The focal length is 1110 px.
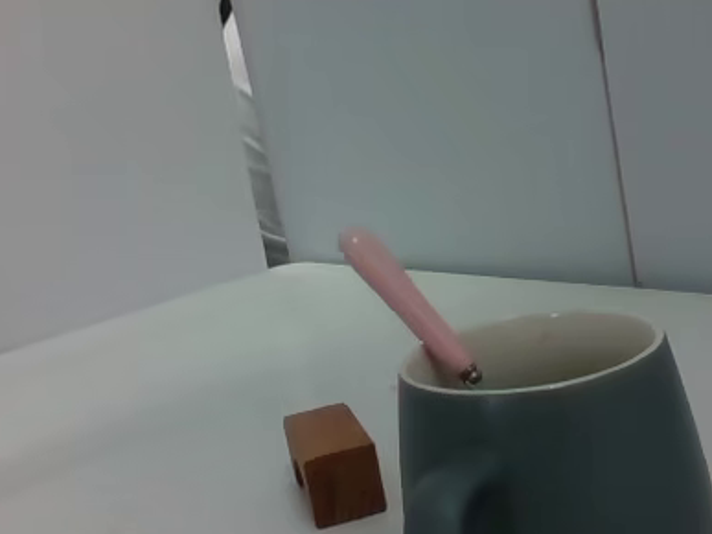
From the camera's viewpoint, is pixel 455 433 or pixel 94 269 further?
pixel 94 269

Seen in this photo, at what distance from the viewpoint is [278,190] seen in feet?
3.392

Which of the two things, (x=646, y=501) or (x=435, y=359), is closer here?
(x=646, y=501)

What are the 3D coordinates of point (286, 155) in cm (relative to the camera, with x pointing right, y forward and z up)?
(-6.3, 100.6, 10.1)

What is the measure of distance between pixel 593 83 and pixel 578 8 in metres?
0.048

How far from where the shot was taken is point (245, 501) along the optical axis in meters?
0.488

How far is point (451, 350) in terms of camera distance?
34.5 cm

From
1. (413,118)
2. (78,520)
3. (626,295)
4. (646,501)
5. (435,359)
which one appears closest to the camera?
(646,501)

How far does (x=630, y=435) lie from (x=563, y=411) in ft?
0.064

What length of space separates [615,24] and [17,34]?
463 millimetres

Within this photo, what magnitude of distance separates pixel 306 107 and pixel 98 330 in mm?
257

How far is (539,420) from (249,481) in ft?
0.824

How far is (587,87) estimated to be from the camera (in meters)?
0.712

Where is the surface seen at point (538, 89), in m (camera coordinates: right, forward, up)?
(0.123, 0.746, 0.120)

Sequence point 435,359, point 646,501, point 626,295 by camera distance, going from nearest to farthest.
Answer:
point 646,501
point 435,359
point 626,295

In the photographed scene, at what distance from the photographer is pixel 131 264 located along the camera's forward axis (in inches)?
37.30

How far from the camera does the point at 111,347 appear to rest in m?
0.833

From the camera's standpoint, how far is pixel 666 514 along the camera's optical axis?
29.8 cm

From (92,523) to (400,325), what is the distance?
29.3 cm

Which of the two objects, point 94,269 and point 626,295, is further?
point 94,269

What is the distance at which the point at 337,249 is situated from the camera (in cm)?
98.5

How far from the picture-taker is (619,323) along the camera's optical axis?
0.341 metres

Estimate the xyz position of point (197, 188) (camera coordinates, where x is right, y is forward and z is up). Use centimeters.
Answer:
(-13.9, 97.9, 6.9)
